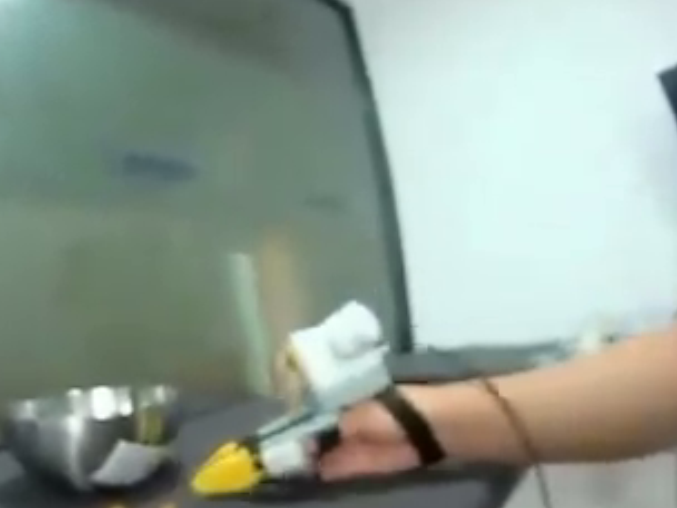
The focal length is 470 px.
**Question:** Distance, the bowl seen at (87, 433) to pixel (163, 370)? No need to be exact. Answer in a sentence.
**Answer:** As the crow flies, the bowl seen at (87, 433) to pixel (163, 370) is 25 in.

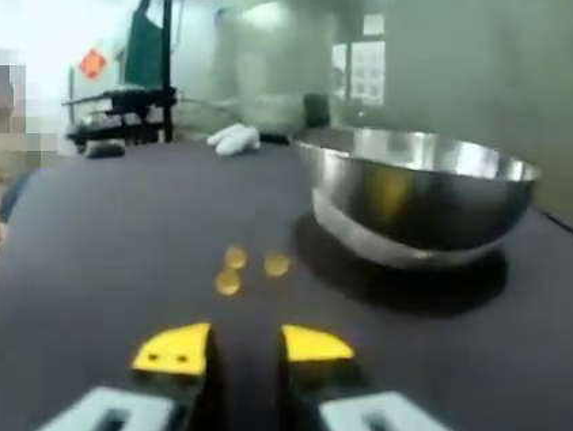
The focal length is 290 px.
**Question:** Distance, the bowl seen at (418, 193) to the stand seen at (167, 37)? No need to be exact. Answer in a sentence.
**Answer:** As the crow flies, the bowl seen at (418, 193) to the stand seen at (167, 37) is 39 in.

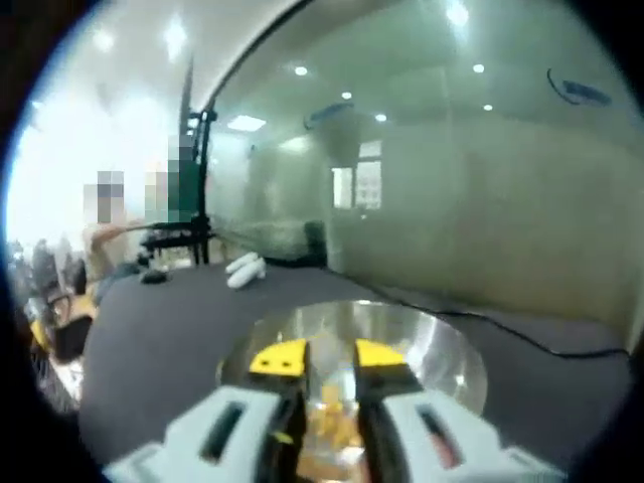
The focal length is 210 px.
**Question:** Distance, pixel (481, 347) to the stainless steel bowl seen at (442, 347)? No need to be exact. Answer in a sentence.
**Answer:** As the crow flies, pixel (481, 347) to the stainless steel bowl seen at (442, 347) is 7 in.

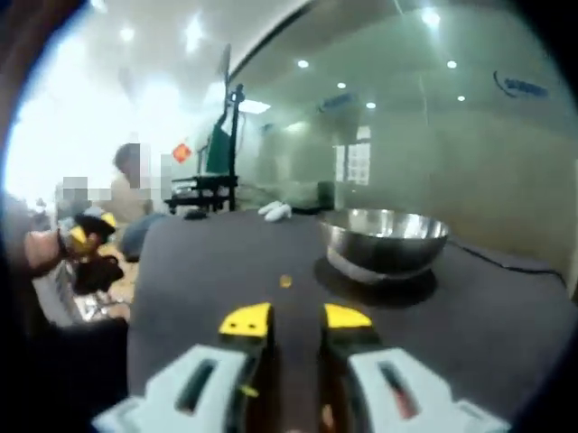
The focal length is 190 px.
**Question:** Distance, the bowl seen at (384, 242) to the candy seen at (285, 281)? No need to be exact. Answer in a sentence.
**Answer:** As the crow flies, the bowl seen at (384, 242) to the candy seen at (285, 281) is 6 in.

